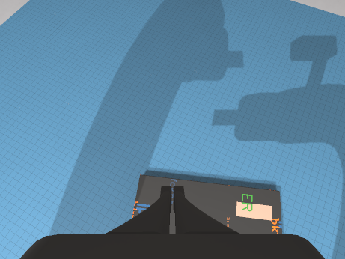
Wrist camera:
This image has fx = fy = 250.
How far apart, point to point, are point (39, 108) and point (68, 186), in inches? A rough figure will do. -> approx. 6 in
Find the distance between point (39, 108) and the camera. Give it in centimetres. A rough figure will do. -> approx. 40 cm
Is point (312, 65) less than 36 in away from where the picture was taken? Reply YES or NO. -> YES
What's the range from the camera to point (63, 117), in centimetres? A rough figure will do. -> approx. 39 cm
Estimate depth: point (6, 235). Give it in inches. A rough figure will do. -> approx. 12 in
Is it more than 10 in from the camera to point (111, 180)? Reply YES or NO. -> YES
